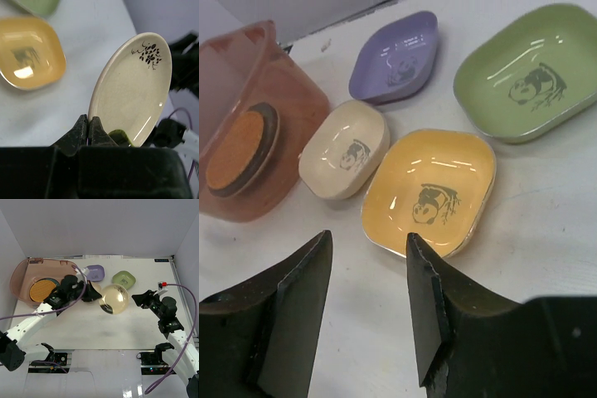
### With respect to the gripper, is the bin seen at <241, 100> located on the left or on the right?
That's left.

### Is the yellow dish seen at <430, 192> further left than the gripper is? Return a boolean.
False

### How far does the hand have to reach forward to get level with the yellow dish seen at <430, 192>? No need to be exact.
7 inches along the approach axis.

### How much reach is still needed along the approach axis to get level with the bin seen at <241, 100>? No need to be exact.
I'd say 11 inches.

